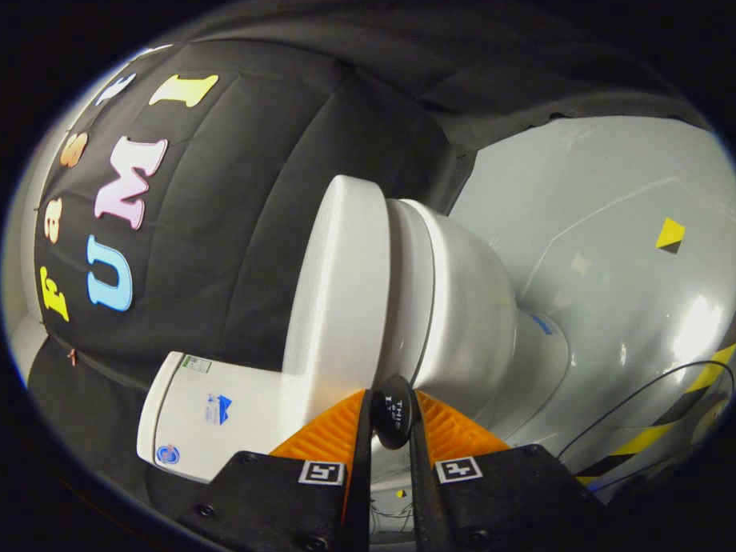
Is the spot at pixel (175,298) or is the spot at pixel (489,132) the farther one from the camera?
the spot at pixel (175,298)
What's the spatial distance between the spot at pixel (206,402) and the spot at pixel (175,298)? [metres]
0.554 metres
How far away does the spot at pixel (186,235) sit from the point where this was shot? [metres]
0.631 metres
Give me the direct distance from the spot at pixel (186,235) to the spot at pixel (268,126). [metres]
0.423 metres
